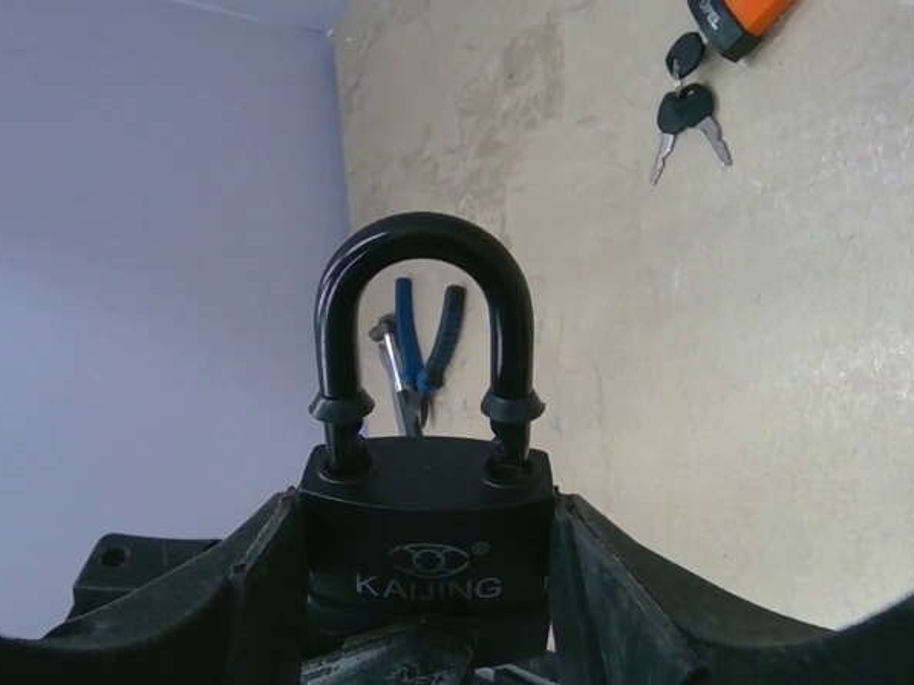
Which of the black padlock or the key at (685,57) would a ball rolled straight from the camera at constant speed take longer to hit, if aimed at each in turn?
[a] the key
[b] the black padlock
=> [a] the key
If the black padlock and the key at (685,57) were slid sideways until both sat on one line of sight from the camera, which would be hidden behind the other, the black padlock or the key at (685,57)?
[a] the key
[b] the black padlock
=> [a] the key
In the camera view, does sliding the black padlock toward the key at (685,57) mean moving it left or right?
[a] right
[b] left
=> [a] right
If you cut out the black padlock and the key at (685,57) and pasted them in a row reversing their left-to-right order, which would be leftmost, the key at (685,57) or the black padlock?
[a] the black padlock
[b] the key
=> [b] the key
